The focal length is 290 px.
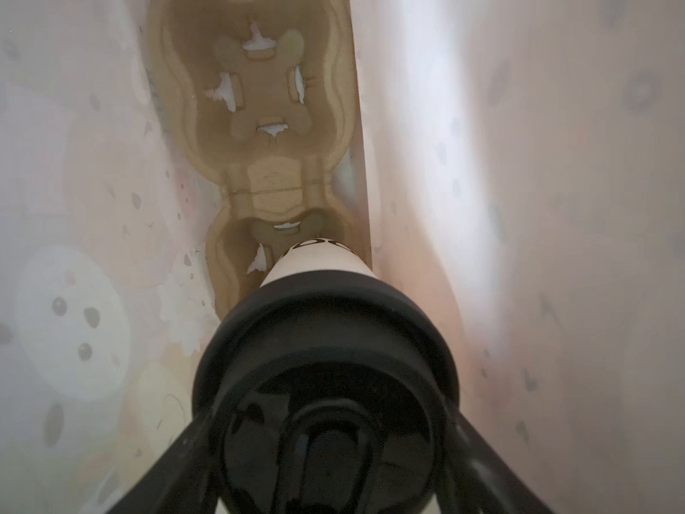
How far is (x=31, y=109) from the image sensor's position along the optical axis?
80 mm

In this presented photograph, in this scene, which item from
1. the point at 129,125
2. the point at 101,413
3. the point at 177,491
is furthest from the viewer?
the point at 129,125

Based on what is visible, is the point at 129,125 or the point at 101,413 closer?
the point at 101,413

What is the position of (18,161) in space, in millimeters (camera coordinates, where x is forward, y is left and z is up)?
(75, 91, 25)

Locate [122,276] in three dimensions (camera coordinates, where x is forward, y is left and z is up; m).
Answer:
(0.113, 0.090, -0.007)

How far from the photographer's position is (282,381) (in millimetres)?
72

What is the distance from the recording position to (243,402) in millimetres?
72

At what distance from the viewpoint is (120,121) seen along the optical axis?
0.120 metres

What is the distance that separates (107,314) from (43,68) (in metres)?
0.079

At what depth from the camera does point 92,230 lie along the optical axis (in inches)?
3.95

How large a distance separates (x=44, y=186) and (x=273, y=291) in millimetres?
78

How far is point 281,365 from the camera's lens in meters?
0.071

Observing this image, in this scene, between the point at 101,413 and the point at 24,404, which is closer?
the point at 24,404

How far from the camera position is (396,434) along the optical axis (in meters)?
0.077

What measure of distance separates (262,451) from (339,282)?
0.045m

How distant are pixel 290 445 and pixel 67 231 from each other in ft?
0.311

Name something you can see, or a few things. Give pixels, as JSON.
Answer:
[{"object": "takeout coffee", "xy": [318, 266]}, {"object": "pulp carrier", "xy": [263, 103]}]

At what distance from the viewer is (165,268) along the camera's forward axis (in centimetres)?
14.5
